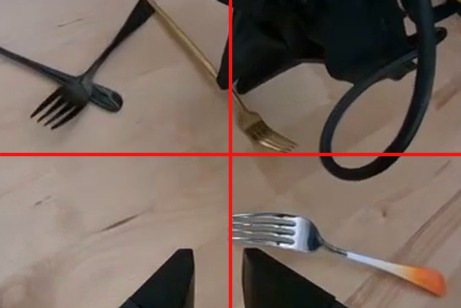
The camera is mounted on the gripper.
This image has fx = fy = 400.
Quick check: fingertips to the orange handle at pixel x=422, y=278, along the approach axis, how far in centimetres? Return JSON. {"value_cm": 19}
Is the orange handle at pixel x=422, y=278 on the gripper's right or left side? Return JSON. {"value": "right"}
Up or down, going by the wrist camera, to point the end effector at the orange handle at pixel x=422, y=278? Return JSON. {"value": "down"}
